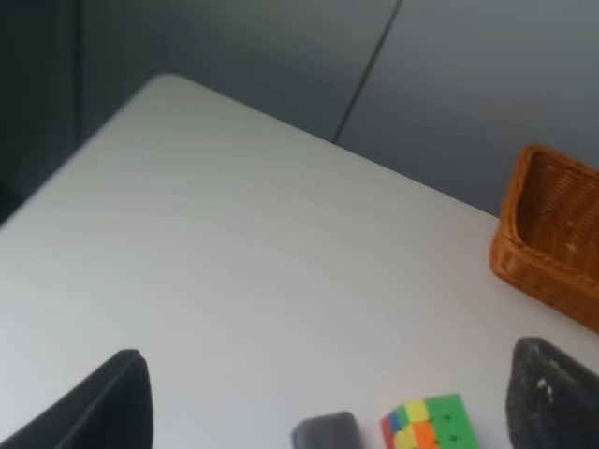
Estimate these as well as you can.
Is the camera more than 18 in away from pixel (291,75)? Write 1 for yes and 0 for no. 1
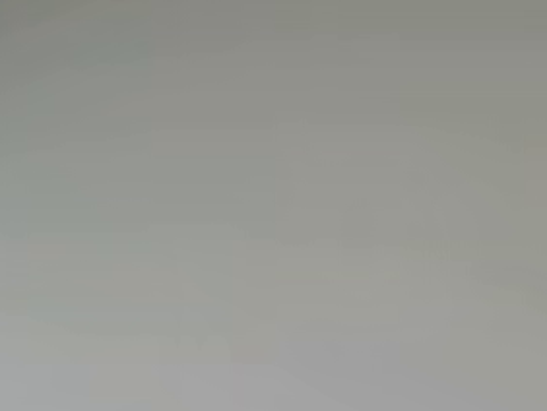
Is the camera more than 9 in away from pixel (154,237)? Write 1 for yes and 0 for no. 1
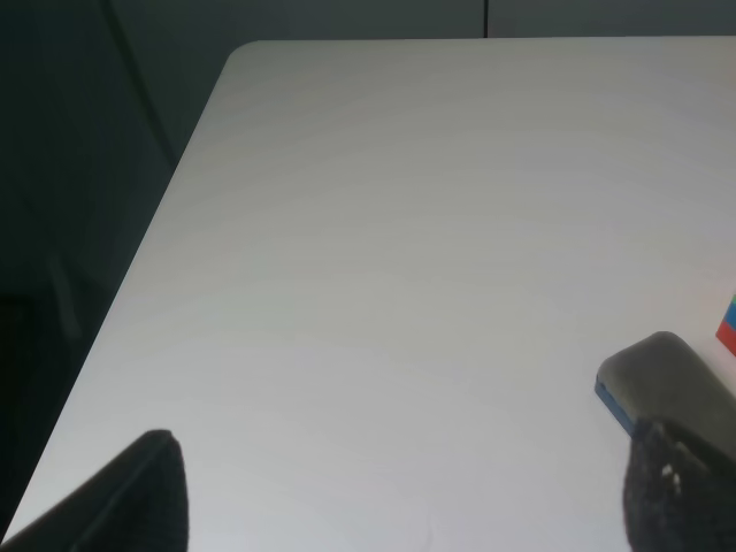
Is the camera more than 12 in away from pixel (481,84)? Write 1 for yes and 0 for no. 1
